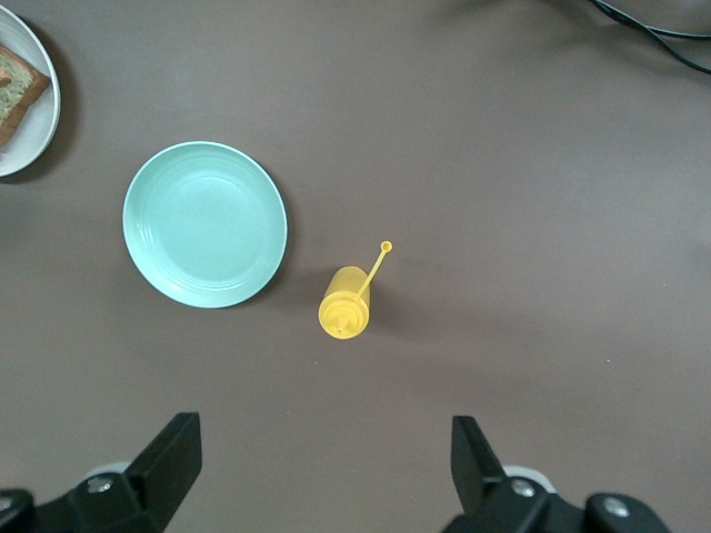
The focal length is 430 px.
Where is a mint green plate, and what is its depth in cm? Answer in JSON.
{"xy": [203, 210], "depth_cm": 52.8}
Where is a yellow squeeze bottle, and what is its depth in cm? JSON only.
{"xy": [344, 311], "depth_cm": 39.8}
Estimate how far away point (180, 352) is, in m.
0.568
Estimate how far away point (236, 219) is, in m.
0.529
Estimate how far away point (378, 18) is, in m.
0.490
